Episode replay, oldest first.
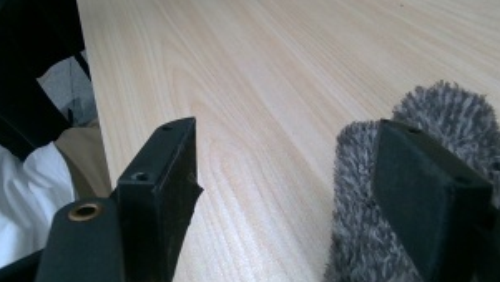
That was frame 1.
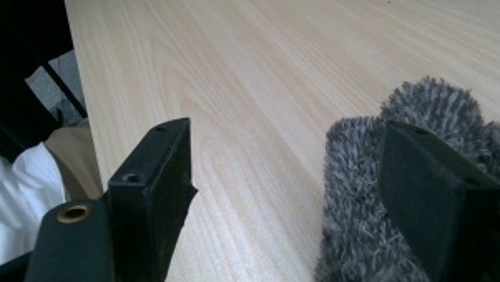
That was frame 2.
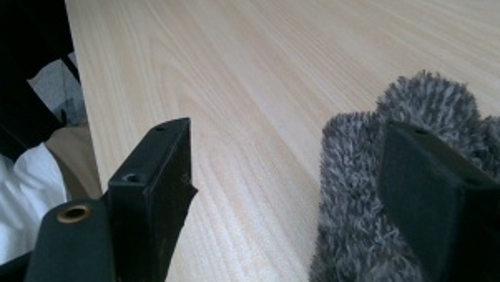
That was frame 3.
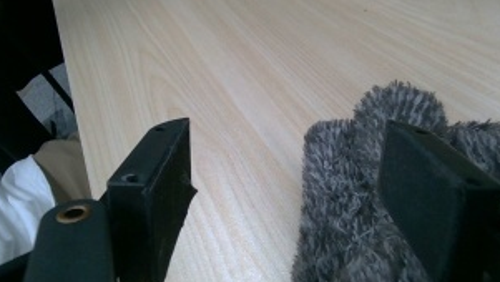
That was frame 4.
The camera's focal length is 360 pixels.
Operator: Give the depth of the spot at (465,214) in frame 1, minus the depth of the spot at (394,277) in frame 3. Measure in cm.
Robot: -2.5 cm
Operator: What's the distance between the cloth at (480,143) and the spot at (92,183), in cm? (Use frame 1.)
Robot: 35.0 cm
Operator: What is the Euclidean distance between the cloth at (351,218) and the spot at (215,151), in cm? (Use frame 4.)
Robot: 9.3 cm
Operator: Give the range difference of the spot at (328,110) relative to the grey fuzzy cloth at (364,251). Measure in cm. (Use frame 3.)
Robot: 6.0 cm
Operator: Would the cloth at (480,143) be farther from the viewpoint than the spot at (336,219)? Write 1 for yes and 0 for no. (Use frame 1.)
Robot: 0
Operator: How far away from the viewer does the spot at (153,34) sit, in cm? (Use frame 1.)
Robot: 29.7 cm
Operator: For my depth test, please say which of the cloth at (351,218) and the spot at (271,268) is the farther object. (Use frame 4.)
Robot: the spot at (271,268)
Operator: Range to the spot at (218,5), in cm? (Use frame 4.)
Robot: 28.4 cm
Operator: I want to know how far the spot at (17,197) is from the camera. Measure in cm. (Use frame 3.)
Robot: 32.9 cm
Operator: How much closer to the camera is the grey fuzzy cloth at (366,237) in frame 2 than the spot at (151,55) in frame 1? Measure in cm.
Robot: 15.2 cm
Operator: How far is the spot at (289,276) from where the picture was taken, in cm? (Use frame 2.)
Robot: 15.2 cm
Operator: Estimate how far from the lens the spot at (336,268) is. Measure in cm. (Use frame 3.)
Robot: 12.4 cm
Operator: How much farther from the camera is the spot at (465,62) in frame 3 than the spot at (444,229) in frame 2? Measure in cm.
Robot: 9.6 cm
